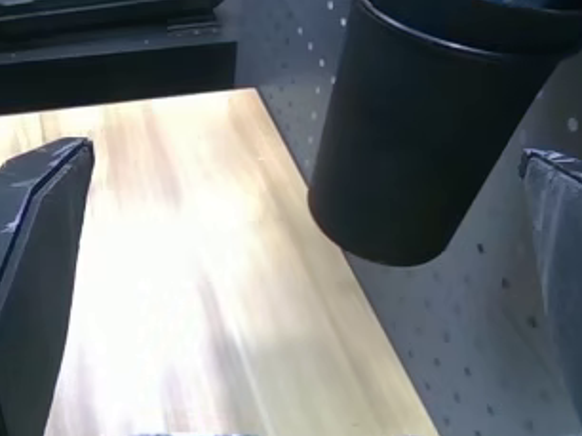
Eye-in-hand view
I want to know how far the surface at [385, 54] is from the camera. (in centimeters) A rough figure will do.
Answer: 24 centimeters.
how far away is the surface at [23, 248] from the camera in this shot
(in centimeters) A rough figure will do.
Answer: 9 centimeters.
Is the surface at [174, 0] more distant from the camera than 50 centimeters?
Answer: Yes.
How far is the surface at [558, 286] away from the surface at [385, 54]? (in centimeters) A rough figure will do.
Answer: 14 centimeters.
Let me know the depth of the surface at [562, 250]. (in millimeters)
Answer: 114 millimeters.
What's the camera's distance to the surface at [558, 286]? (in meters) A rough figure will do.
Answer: 0.11 meters.
